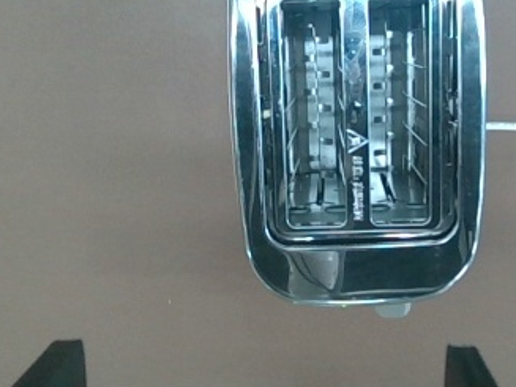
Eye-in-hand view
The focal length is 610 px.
Give the distance from the end effector fingertips to the toaster @ (354,101). Roughly is fine. Reply in plain English. Answer: The toaster @ (354,101) sits 22 centimetres from the gripper's fingertips.
